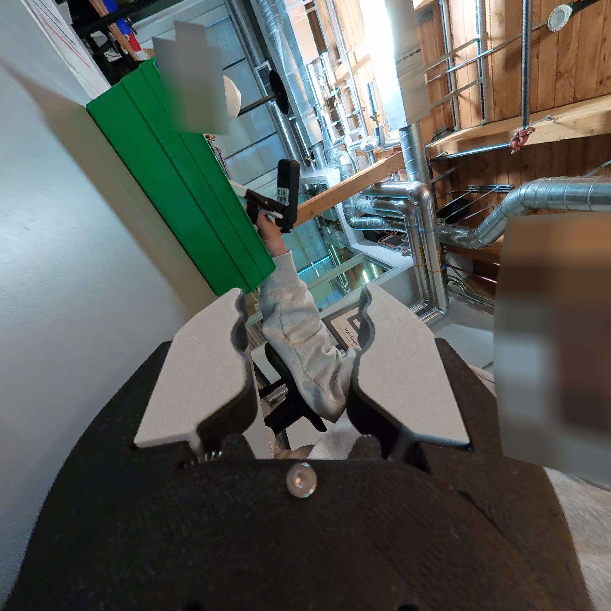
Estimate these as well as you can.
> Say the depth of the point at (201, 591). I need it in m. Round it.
Roughly 0.04 m.
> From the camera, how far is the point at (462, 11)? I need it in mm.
Close to 2282 mm.
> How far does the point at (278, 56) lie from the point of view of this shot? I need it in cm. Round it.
431 cm from the camera.
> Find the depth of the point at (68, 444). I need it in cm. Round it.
I'd estimate 9 cm.
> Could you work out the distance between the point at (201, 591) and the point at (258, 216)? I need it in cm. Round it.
roughly 45 cm
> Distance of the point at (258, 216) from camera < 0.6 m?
Yes
